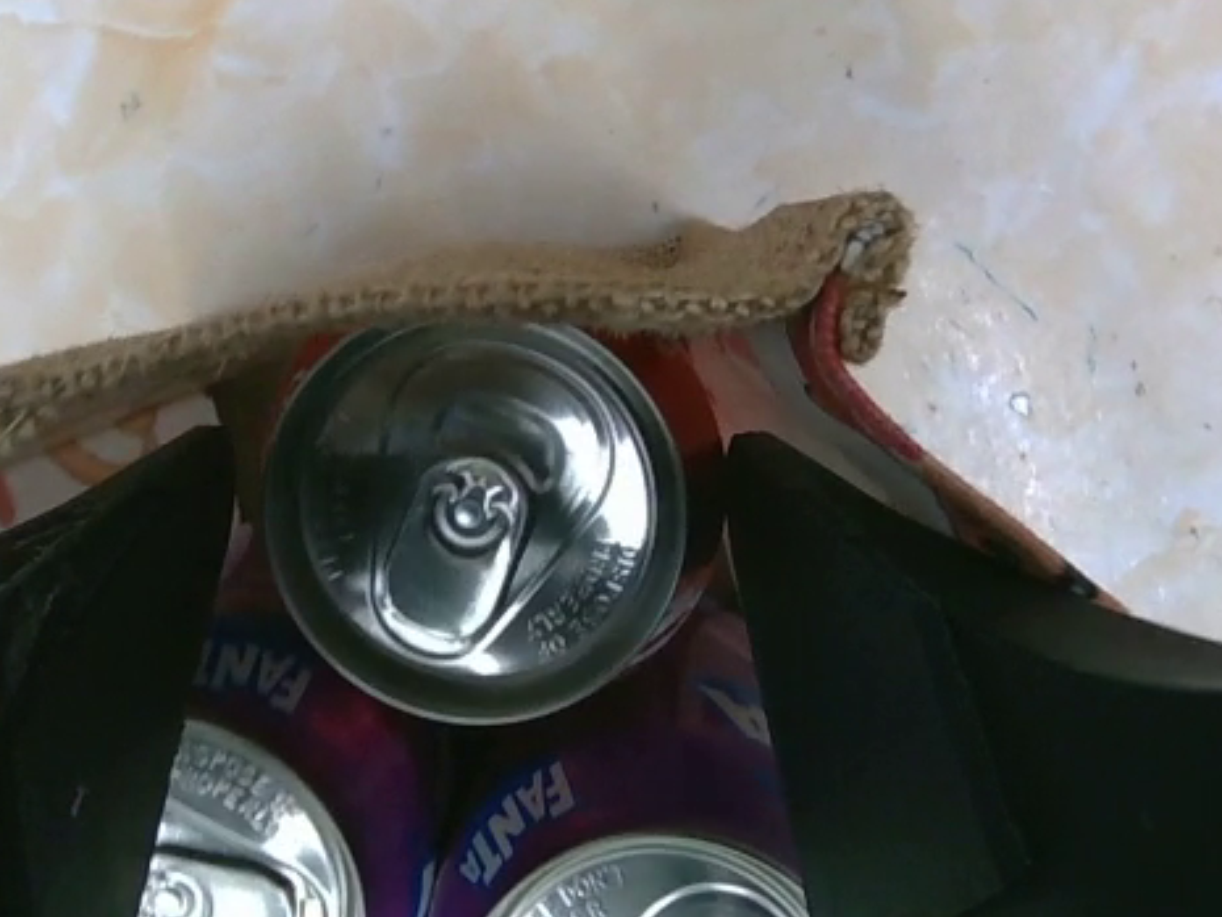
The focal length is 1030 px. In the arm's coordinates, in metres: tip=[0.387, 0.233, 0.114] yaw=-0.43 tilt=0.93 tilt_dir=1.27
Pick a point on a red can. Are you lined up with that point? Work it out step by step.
Red can: pixel (469, 516)
Going straight down, the gripper lands at: (481, 466)
Error right in the picture ≈ 0.003 m
Error up in the picture ≈ -0.004 m
Picture right, in the arm's axes = (cos(yaw), sin(yaw)) = (cos(-0.43), sin(-0.43)) = (0.909, -0.417)
Picture up, in the arm's axes = (-sin(yaw), cos(yaw)) = (0.417, 0.909)
Move = error right * picture right + error up * picture up = 0.003 * (0.909, -0.417) + (-0.004) * (0.417, 0.909) = (0.001, -0.005) m
Goal = tip + move = (0.387, 0.233) + (0.001, -0.005) = (0.388, 0.228) m
Distance to move = sqrt(0.001^2 + (-0.005)^2) = 0.005 m
Lined up (within 0.02 m)? 0.005 < 0.02, so yes
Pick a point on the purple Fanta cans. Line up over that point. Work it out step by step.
Purple Fanta cans: pixel (639, 905)
Going straight down, the gripper lands at: (481, 466)
Error right in the picture ≈ 0.023 m
Error up in the picture ≈ -0.053 m
Picture right, in the arm's axes = (cos(yaw), sin(yaw)) = (cos(-0.43), sin(-0.43)) = (0.909, -0.417)
Picture up, in the arm's axes = (-sin(yaw), cos(yaw)) = (0.417, 0.909)
Move = error right * picture right + error up * picture up = 0.023 * (0.909, -0.417) + (-0.053) * (0.417, 0.909) = (-0.001, -0.058) m
Goal = tip + move = (0.387, 0.233) + (-0.001, -0.058) = (0.386, 0.175) m
Distance to move = sqrt((-0.001)^2 + (-0.058)^2) = 0.058 m
Lined up before moving (within 0.02 m)? 0.058 >= 0.02, so no
